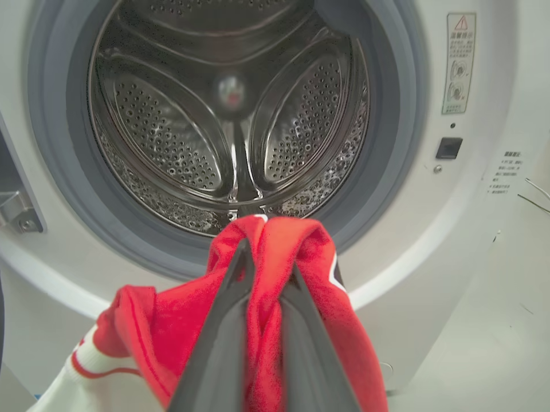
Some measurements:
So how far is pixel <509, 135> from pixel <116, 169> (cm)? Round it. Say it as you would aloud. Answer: thirty-eight centimetres
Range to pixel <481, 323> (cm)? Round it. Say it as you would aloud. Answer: sixty-six centimetres
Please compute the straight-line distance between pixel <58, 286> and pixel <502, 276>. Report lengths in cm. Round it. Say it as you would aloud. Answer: one hundred one centimetres
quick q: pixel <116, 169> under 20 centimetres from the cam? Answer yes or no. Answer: no
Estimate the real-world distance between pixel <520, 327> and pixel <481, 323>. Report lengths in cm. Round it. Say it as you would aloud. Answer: nine centimetres
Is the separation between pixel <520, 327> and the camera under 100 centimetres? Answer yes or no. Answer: yes
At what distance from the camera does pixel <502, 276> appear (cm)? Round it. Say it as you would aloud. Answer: eighty-one centimetres
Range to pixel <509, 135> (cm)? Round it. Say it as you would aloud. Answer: twenty-five centimetres
